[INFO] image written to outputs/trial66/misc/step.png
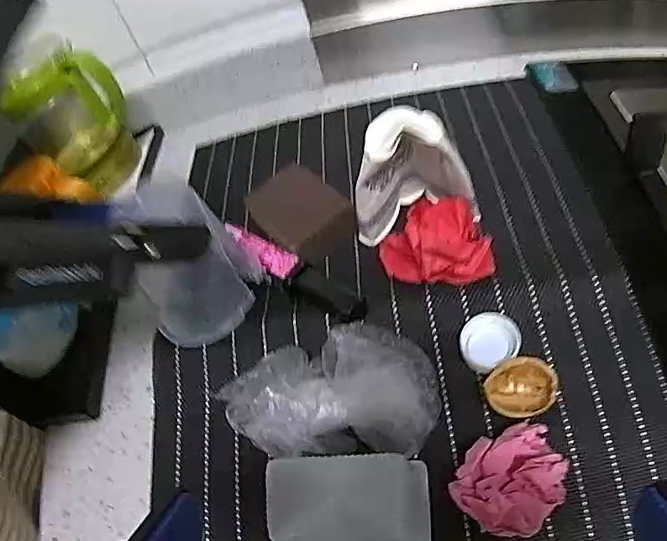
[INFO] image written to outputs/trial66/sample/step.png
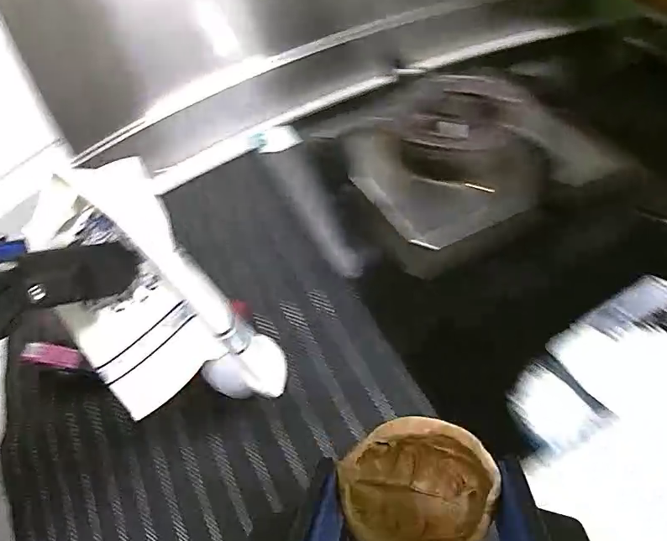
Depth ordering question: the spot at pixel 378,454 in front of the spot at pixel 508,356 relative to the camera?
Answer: yep
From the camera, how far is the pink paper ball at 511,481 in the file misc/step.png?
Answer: Roughly 20.5 centimeters.
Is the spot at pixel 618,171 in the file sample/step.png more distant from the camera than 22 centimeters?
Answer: yep
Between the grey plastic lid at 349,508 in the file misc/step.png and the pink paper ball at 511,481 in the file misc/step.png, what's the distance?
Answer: ~7.4 centimeters
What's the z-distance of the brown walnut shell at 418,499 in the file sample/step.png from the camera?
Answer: It's about 11.0 centimeters away.
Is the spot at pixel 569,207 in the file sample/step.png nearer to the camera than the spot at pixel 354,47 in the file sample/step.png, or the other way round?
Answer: That's the spot at pixel 569,207 in the file sample/step.png.
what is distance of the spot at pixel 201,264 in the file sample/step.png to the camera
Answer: It's about 40.9 centimeters away.
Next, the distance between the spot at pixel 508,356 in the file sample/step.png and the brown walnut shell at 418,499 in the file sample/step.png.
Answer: About 19.4 centimeters, straight-line.
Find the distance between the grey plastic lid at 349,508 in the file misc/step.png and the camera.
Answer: I'd estimate 21.3 centimeters.
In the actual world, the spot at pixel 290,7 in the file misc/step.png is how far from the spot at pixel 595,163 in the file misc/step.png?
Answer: Around 28.4 centimeters, point to point.
